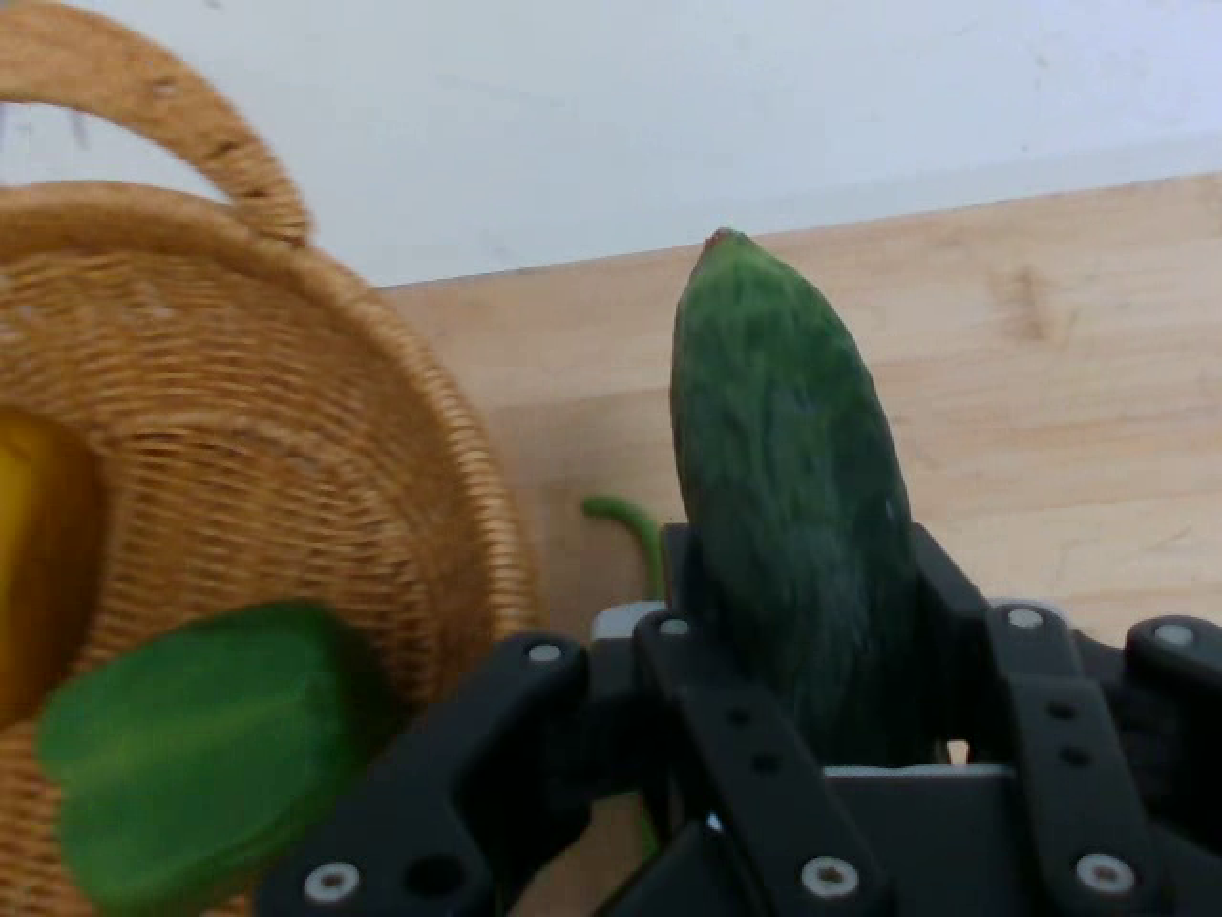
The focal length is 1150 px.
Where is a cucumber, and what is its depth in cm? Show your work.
Location: (793, 476)
Edges: (691, 528), (901, 478)
Apparent size = √((901 − 691)² + (528 − 478)²) = 216 px
True size ≈ 3.1 cm
Distance = focal length × true size / apparent size = 1150 × 3.1 / 216 = 16.5 cm
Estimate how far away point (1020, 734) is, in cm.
11.3
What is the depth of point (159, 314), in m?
0.334
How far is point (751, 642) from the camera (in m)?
0.158
